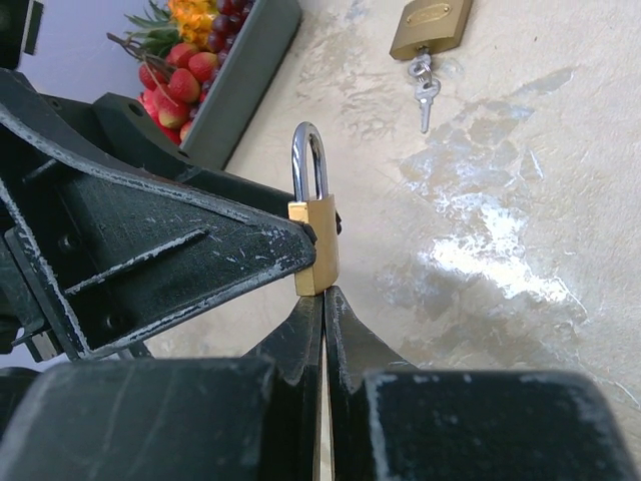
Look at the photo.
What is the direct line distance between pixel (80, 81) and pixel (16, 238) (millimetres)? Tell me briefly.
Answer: The straight-line distance between pixel (80, 81) and pixel (16, 238) is 572 millimetres.
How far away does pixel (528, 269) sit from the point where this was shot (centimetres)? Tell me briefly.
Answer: Pixel (528, 269) sits 20.4 centimetres from the camera.
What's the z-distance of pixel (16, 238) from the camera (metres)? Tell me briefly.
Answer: The distance between the lens and pixel (16, 238) is 0.122 metres.
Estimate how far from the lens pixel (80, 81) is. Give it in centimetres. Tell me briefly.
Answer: Pixel (80, 81) lies at roughly 56.9 centimetres from the camera.
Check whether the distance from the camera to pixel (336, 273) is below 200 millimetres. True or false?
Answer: true
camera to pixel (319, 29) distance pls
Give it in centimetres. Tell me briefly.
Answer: From where the picture was taken, pixel (319, 29) is about 42.5 centimetres away.
